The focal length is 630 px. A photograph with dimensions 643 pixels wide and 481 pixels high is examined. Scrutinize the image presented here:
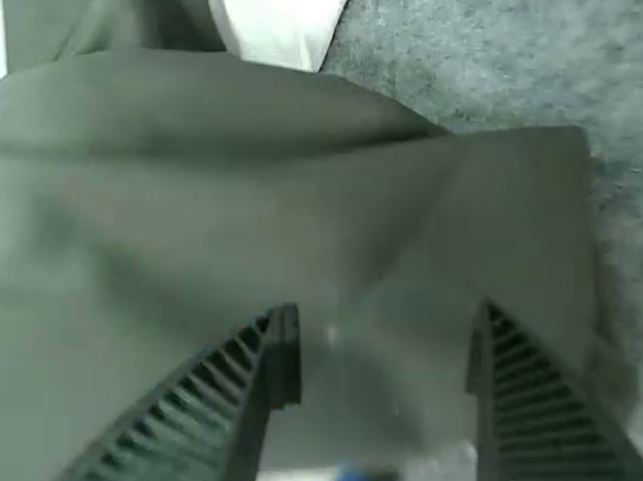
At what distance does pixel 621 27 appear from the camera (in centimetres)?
20.1

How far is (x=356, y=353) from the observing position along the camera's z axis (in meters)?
0.15

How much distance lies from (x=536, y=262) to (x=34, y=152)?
0.13 m

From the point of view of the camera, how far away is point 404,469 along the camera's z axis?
0.21m

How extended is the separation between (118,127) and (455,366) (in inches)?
3.98

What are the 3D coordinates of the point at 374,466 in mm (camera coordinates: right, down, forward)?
(13, 53, 151)

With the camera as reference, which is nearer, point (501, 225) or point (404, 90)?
point (501, 225)

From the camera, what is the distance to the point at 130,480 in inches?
3.34

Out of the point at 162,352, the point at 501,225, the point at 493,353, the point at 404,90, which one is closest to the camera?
the point at 493,353

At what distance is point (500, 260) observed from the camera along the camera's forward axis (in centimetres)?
15.8

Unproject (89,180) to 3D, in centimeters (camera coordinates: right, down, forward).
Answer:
(-5.4, -1.4, 14.9)

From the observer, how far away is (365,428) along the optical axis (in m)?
0.15

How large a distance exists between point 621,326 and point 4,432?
0.17 m

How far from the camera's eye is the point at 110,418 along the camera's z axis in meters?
0.13

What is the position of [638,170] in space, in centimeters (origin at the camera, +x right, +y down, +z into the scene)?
(9.9, -2.2, 19.7)

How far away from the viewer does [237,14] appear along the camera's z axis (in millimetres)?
224

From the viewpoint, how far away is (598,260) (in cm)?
19.9

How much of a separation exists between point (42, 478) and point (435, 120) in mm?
154

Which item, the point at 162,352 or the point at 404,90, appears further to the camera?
the point at 404,90

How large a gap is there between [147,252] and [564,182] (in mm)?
109

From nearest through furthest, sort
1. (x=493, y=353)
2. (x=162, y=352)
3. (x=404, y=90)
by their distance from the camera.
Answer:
(x=493, y=353), (x=162, y=352), (x=404, y=90)

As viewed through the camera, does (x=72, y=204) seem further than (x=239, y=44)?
No

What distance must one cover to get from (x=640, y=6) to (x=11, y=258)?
0.20 m
